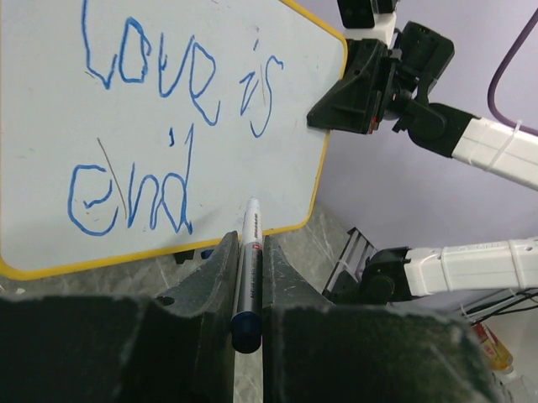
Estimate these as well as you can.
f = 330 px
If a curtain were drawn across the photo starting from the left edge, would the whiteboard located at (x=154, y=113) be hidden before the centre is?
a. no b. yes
b
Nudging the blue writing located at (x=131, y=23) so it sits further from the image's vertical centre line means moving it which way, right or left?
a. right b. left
b
